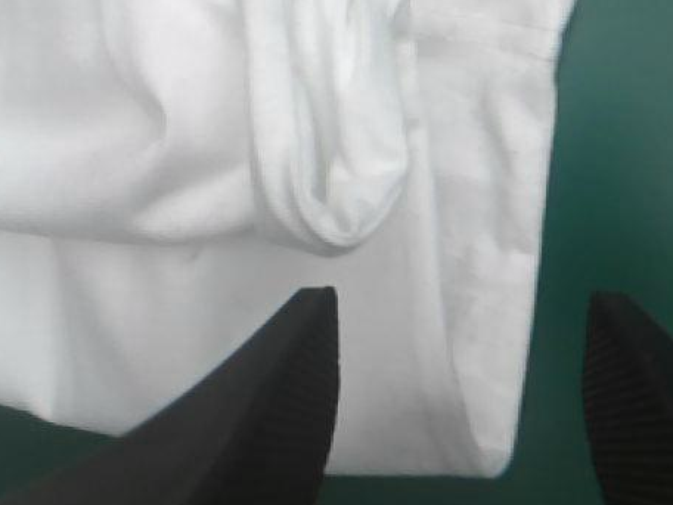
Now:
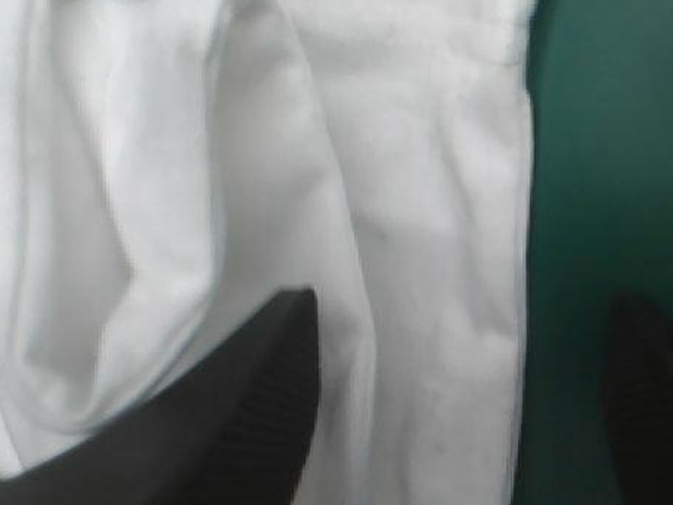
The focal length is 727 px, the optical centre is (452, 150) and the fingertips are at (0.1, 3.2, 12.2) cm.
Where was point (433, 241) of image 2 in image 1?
[471, 187]
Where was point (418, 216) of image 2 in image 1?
[459, 168]
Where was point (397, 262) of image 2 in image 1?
[443, 199]
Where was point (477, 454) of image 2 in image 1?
[502, 340]
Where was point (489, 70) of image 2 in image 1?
[534, 63]
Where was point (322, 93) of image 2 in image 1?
[418, 66]
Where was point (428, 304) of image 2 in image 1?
[463, 234]
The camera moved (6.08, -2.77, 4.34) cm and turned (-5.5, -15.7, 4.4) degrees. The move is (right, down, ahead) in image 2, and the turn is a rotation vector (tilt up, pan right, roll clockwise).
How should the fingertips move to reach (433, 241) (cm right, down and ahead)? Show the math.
In image 1: (471, 187)
Lens distortion: small
With the camera's turn undone = (471, 187) rotated by (5.5, 15.7, -4.4) degrees = (677, 107)
Parallax in x = 677 − 433 = 244 px
Pixels from centre = 677 − 452 = 225 px
Depth = (focal length × move right − pixels from centre × move ahead) ÷ parallax = (727 × 6.08 − 225 × 4.34) ÷ 244 = (4420.16 − 976.5) ÷ 244 = 3443.66 ÷ 244 = 14.1 cm
Right of the camera = (x − centre x) × depth ÷ focal length = (433 − 452) × 14.1 ÷ 727 = -0.4 cm
Down from the camera = (y − centre y) × depth ÷ focal length = (241 − 150) × 14.1 ÷ 727 = 1.8 cm
From the fingertips = (right, down, depth) − fingertips = (-0.4, 1.8, 14.1) − (0.1, 3.2, 12.2) = (-0.5, -1.4, 1.9) cm
Between the fingers? no
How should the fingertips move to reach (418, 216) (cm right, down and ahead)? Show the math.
In image 1: (459, 168)
Lens distortion: small
With the camera's turn undone = (459, 168) rotated by (5.5, 15.7, -4.4) degrees = (663, 88)
Parallax in x = 663 − 418 = 245 px
Pixels from centre = 663 − 452 = 211 px
Depth = (focal length × move right − pixels from centre × move ahead) ÷ parallax = (727 × 6.08 − 211 × 4.34) ÷ 245 = (4420.16 − 915.74) ÷ 245 = 3504.42 ÷ 245 = 14.3 cm
Right of the camera = (x − centre x) × depth ÷ focal length = (418 − 452) × 14.3 ÷ 727 = -0.7 cm
Down from the camera = (y − centre y) × depth ÷ focal length = (216 − 150) × 14.3 ÷ 727 = 1.3 cm
From the fingertips = (right, down, depth) − fingertips = (-0.7, 1.3, 14.3) − (0.1, 3.2, 12.2) = (-0.8, -1.9, 2.1) cm
Between the fingers? no
